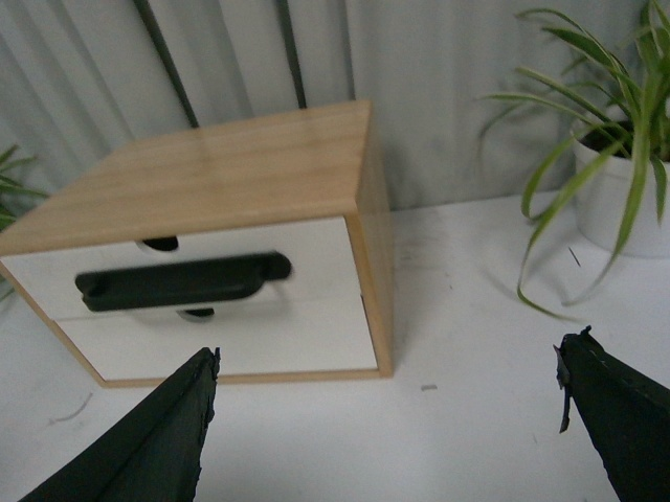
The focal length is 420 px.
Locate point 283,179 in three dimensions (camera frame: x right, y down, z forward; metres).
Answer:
(-0.043, -0.063, 0.344)

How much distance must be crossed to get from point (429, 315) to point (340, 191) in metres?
0.218

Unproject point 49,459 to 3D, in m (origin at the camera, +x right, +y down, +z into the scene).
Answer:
(-0.287, 0.204, 0.414)

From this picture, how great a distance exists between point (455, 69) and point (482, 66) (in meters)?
0.031

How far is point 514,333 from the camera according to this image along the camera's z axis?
1.379 feet

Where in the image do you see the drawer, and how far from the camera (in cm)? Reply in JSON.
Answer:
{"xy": [314, 246], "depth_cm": 31.2}

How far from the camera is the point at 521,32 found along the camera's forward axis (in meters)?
0.470

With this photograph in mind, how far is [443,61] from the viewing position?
0.494 metres

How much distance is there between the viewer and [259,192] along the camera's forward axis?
0.333 metres

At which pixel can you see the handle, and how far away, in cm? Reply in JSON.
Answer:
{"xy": [184, 281], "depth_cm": 32.7}

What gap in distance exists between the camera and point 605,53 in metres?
0.433

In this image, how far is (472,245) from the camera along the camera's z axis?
1.776ft

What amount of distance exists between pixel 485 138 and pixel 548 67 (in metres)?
0.106

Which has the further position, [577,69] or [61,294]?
[577,69]

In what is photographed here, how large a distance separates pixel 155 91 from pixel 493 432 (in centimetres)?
54.9

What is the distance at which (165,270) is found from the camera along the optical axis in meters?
0.340

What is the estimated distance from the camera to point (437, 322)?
45.2 cm

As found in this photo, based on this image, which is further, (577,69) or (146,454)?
(577,69)

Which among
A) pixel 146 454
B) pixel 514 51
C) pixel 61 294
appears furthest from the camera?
pixel 514 51
